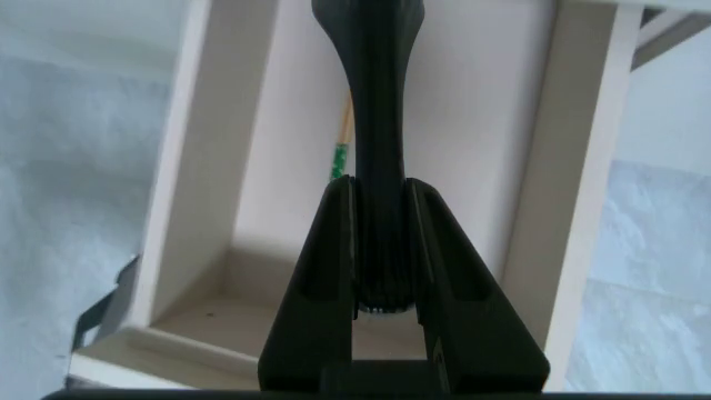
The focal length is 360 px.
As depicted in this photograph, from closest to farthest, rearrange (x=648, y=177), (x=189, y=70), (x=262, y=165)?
(x=189, y=70) → (x=262, y=165) → (x=648, y=177)

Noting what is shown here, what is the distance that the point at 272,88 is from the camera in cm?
40.8

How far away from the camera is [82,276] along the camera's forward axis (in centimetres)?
89.9

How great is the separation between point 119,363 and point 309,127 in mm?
277

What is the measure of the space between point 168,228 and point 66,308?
87.0cm

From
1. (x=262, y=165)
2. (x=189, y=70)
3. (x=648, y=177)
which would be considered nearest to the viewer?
(x=189, y=70)

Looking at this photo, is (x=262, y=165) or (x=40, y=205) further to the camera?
(x=40, y=205)

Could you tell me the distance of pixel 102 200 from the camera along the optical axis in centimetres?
87.9

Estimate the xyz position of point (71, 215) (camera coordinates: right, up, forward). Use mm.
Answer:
(-695, -42, 895)

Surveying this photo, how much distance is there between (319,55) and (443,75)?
5.29 inches

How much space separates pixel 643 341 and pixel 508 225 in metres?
0.626

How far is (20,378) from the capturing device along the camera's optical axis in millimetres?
946

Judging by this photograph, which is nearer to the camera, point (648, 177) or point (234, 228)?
point (234, 228)

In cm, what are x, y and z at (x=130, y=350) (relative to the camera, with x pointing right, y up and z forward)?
(-18.1, -12.4, 29.5)

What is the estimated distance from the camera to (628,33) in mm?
239

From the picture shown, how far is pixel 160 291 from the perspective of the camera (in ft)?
1.034

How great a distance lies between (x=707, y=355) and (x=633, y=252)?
248 millimetres

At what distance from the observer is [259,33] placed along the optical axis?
378mm

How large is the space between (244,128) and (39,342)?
3.218ft

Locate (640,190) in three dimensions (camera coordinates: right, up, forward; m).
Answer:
(0.559, 0.015, 0.701)

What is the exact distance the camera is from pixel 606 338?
754mm

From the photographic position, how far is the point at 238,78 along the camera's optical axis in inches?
14.15

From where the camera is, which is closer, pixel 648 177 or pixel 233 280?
pixel 233 280
